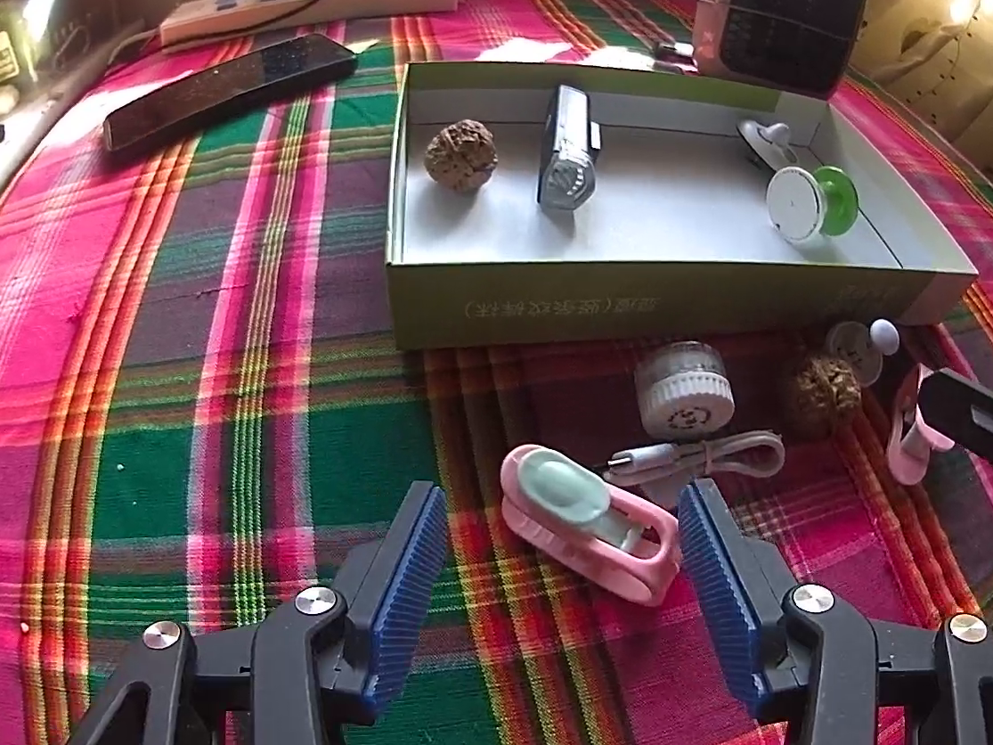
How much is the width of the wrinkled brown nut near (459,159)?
2.8 cm
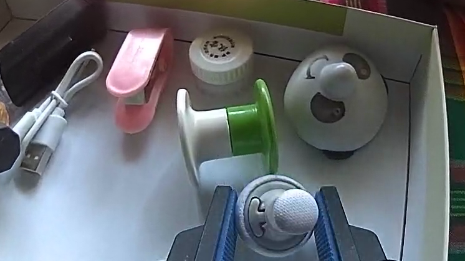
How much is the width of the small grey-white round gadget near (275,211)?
2.4 cm
